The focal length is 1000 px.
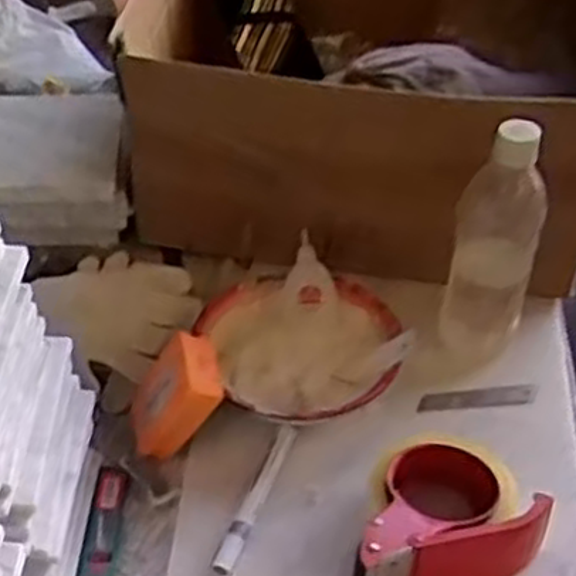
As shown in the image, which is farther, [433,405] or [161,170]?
[161,170]

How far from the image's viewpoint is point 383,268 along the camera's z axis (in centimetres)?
93.8

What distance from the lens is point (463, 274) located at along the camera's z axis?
2.762 ft

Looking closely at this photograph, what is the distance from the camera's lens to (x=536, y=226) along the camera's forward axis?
0.803m

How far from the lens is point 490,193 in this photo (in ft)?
2.622

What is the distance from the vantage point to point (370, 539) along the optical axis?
0.659m

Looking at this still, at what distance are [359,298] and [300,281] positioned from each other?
0.054 m

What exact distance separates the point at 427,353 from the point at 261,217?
20.1cm

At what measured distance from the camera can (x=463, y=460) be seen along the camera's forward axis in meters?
0.744

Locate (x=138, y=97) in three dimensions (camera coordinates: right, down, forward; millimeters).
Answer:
(-128, -161, 866)

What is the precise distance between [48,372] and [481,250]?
363mm

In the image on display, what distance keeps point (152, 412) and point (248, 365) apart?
0.303ft

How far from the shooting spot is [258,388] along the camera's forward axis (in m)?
0.791

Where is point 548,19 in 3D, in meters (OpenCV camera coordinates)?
(0.260, -0.267, 1.074)

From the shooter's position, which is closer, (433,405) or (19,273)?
(19,273)

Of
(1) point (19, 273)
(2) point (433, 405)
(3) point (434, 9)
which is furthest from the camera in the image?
(3) point (434, 9)

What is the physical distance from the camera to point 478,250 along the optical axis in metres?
0.830

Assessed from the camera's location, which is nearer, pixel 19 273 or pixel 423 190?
pixel 19 273

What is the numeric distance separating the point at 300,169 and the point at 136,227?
19.3 cm

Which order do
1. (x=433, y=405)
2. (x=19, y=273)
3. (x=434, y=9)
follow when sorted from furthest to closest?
(x=434, y=9) → (x=433, y=405) → (x=19, y=273)

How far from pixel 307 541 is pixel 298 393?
12.4 cm

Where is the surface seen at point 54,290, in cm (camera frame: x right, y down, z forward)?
(-20.7, 0.1, 87.8)

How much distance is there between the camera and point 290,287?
85.1 centimetres
